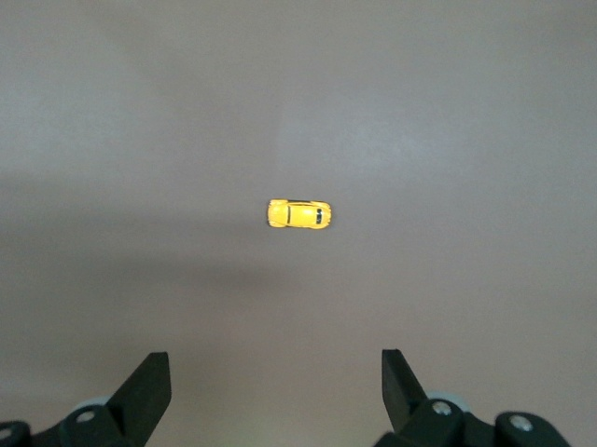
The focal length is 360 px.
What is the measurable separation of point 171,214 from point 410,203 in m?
0.415

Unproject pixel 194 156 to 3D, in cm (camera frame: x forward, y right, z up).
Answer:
(61.5, -18.1, 11.6)

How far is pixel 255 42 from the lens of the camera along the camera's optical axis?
1.928 feet

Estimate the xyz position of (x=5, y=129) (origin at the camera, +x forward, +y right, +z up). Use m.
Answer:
(0.620, -0.512, 0.165)

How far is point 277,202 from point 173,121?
224 millimetres

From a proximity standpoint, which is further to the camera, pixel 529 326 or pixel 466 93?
pixel 529 326

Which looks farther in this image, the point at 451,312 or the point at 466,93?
the point at 451,312

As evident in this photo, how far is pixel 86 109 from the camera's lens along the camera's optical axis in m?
0.611

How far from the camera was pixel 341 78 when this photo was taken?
591mm

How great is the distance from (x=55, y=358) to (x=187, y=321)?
0.267m

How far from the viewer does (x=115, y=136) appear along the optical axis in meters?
0.615

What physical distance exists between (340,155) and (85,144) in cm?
44.0

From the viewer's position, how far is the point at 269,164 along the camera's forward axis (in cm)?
61.4

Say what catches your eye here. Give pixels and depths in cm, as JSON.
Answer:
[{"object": "car", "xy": [298, 214], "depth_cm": 58.6}]

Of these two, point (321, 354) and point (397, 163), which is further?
point (321, 354)

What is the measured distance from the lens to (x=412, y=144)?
60.2 cm

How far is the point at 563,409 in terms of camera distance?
655 millimetres

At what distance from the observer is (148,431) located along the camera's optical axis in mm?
128
